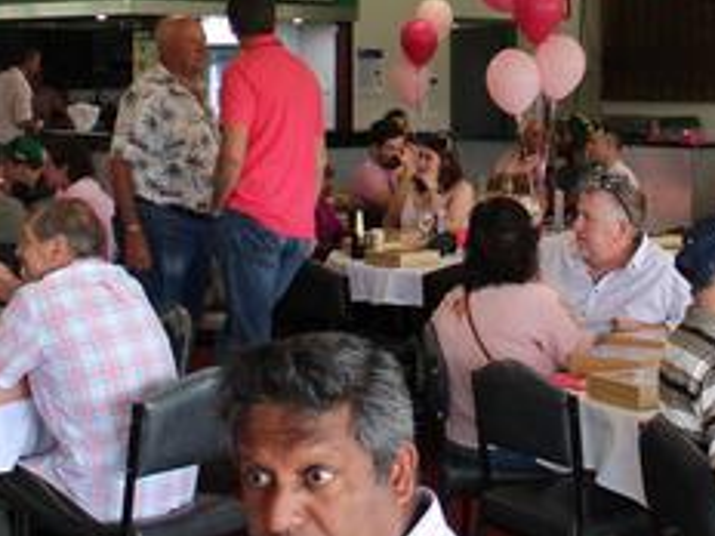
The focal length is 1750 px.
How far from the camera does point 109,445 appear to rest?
14.9 ft

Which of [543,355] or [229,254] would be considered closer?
[543,355]

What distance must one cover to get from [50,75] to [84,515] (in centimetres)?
1163

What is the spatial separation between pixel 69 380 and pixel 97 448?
193 millimetres

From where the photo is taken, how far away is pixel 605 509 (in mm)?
4633

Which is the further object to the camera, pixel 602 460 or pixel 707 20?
pixel 707 20

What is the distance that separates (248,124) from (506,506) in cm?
230

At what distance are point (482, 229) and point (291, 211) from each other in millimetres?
1696

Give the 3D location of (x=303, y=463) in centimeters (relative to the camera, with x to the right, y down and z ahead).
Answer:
(-7, 24, 219)

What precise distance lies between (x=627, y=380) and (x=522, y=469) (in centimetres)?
62

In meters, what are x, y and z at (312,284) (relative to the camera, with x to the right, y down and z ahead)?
(-0.19, 0.07, 7.67)

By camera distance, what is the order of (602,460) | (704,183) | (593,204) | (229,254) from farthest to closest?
(704,183) → (229,254) → (593,204) → (602,460)

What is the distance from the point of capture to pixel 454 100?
17.2 metres

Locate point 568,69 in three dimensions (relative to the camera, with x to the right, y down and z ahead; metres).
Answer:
(1.25, -1.18, 10.31)

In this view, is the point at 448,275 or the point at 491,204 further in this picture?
the point at 448,275

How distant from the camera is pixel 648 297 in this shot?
18.7ft

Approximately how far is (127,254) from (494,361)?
2.95m

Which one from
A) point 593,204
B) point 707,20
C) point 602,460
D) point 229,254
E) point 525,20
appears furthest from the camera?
point 707,20

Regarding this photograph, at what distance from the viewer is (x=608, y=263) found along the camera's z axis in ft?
18.7

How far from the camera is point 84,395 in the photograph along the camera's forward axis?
4.50 m

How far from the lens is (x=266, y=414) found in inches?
87.2

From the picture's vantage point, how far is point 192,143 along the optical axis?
7.05 meters

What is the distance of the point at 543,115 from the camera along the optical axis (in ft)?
40.2
